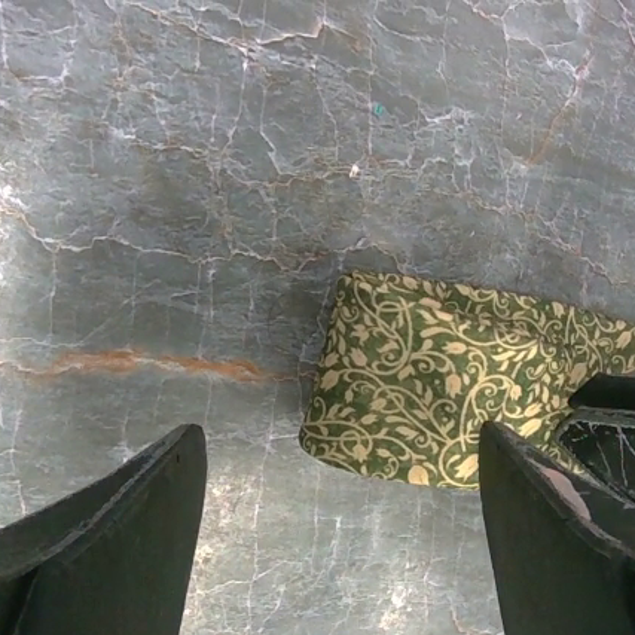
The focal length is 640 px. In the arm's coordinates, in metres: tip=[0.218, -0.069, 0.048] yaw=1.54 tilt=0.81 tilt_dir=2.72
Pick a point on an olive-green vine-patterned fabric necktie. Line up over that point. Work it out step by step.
Olive-green vine-patterned fabric necktie: at (449, 357)
Spot straight below the gripper: (308, 418)
Gap right in the picture ≈ 0.032 m
Gap up in the picture ≈ 0.016 m
Picture right, in the arm's axes = (cos(yaw), sin(yaw)) = (cos(1.54), sin(1.54)) = (0.031, 1.000)
Picture up, in the arm's axes = (-sin(yaw), cos(yaw)) = (-1.000, 0.031)
Move = gap right × picture right + gap up × picture up = 0.032 × (0.031, 1.000) + 0.016 × (-1.000, 0.031) = (-0.015, 0.032) m
Target = tip + move = (0.218, -0.069) + (-0.015, 0.032) = (0.203, -0.037) m
Length of the move = √((-0.015)² + 0.032²) = 0.035 m
Lined up before the move (within 0.02 m)? 0.035 ≥ 0.02, so no
